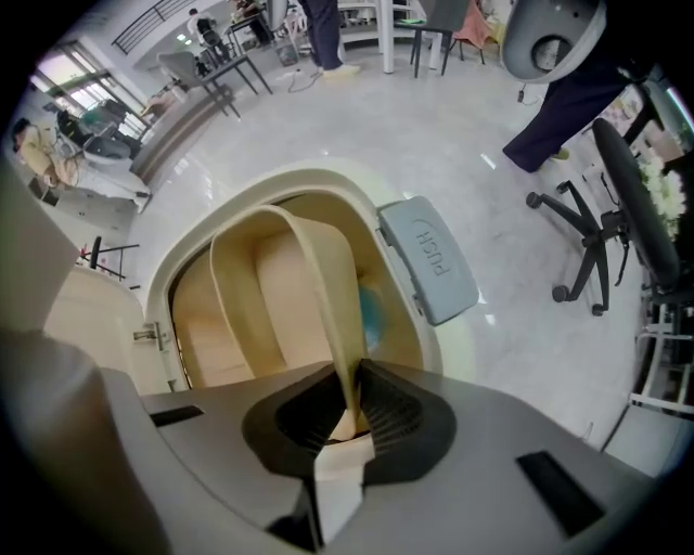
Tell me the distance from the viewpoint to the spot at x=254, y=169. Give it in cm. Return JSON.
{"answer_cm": 62.2}
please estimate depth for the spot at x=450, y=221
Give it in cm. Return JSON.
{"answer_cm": 45.5}
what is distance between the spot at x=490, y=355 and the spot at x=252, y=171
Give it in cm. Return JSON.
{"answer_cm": 116.1}
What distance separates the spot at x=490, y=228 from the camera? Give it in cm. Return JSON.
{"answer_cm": 43.3}
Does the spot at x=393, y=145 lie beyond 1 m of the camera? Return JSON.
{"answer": false}
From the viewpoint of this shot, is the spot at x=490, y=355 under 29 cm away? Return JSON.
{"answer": false}
